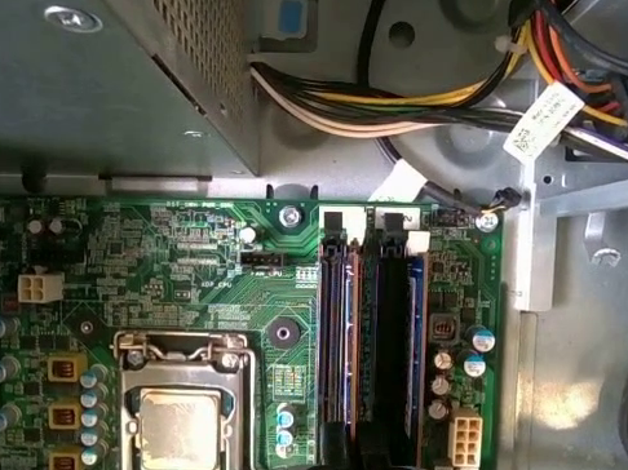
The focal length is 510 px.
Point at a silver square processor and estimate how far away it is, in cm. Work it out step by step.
Location: (177, 417)
Edges: (140, 431), (220, 431)
Apparent span = 220 − 140 = 80 px
Actual span ≈ 3.0 cm
Distance from the camera = focal length × actual span ÷ apparent span = 510 × 3.0 ÷ 80 = 19.1 cm
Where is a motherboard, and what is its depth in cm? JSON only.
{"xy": [106, 355], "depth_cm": 19.3}
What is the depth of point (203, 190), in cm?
19.4
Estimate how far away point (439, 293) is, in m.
0.189
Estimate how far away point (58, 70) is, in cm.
7.9
